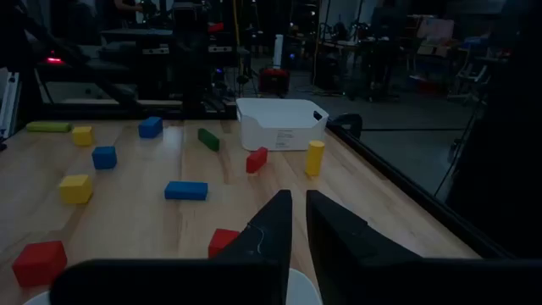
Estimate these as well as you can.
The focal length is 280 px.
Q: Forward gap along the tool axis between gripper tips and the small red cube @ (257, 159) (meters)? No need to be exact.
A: Roughly 0.38 meters.
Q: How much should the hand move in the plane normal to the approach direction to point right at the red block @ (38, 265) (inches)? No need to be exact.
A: To center the red block @ (38, 265) on the tool axis, the gripper moves 9 inches to the left and 5 inches down.
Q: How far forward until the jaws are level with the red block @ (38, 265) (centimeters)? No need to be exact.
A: Still 11 centimeters.
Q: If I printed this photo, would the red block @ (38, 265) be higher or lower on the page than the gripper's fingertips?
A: In the photo, the red block @ (38, 265) appears lower than the gripper's fingertips.
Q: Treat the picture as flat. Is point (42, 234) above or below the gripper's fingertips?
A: Point (42, 234) appears below the gripper's fingertips in the picture.
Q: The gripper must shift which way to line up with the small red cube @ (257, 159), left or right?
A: I'd say left.
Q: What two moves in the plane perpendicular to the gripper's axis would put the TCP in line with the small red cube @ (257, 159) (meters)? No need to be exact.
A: You'd move 0.04 meters to the left and 0.13 meters down.
